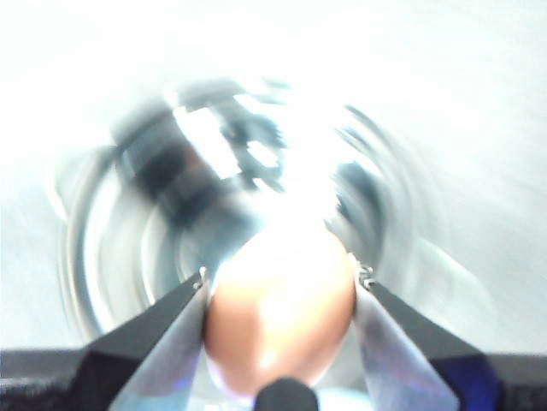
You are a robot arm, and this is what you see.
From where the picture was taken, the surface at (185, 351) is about 11.6 cm away.
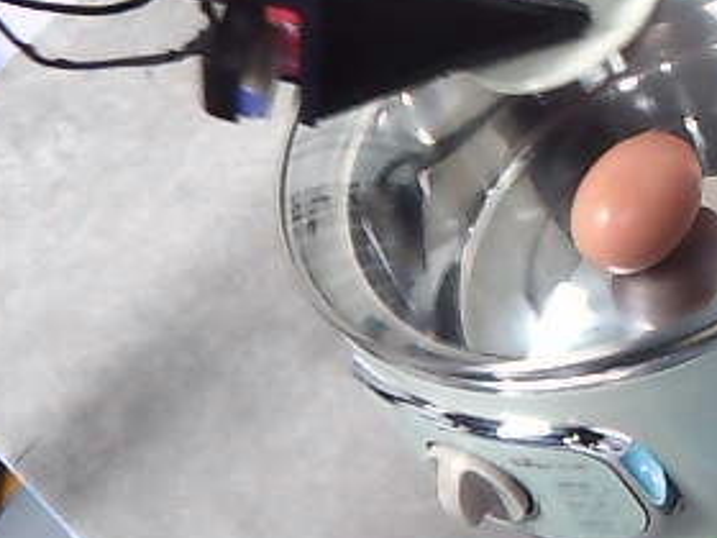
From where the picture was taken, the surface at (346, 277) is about 40.5 cm away.
